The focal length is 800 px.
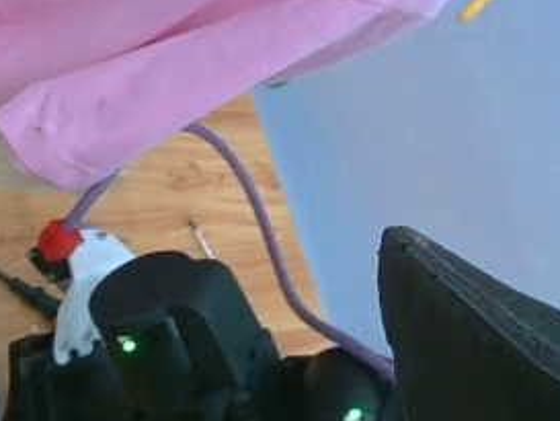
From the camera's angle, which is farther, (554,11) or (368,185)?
(368,185)

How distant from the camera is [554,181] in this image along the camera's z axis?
80.9 cm

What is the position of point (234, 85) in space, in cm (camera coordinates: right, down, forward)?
(-2.3, -6.1, 39.0)

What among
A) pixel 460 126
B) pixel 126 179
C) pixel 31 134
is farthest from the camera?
pixel 460 126

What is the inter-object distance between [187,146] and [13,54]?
323mm

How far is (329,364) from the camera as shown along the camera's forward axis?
40.6 cm

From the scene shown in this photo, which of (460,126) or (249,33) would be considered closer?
(249,33)

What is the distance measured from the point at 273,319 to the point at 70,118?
0.44 m

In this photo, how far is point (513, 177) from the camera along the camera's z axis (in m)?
0.83

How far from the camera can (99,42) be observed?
44.8 cm

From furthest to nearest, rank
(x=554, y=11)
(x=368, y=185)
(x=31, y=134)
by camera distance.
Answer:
(x=368, y=185)
(x=554, y=11)
(x=31, y=134)

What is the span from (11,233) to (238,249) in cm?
27.4

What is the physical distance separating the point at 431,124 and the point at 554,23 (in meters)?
0.16

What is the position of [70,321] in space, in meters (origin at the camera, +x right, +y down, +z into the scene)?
(-0.120, 0.063, 0.455)

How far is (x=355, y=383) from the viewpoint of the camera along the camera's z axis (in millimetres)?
397

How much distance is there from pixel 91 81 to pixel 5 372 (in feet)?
0.80

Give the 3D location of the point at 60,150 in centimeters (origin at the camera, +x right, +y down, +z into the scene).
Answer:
(-12.0, -3.2, 42.7)

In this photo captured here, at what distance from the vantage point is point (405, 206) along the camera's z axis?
0.90 meters

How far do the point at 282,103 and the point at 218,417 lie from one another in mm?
634

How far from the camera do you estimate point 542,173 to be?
32.07 inches

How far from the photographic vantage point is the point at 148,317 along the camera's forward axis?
1.201ft

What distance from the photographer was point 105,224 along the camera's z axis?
27.07 inches

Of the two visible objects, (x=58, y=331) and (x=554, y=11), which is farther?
(x=554, y=11)
